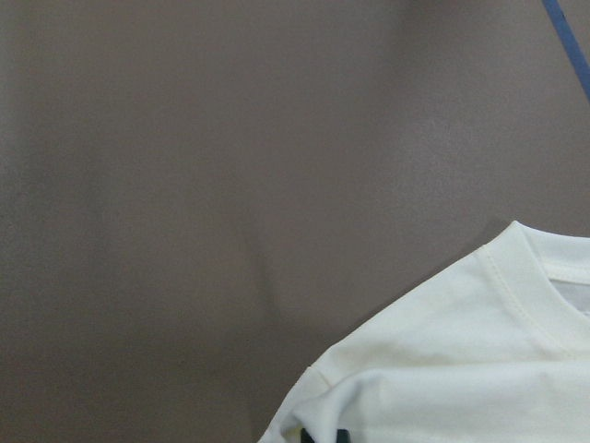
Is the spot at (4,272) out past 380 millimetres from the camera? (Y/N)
N
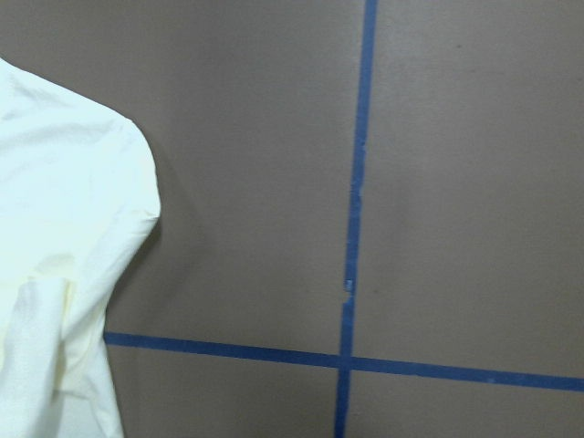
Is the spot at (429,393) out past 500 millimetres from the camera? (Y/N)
N
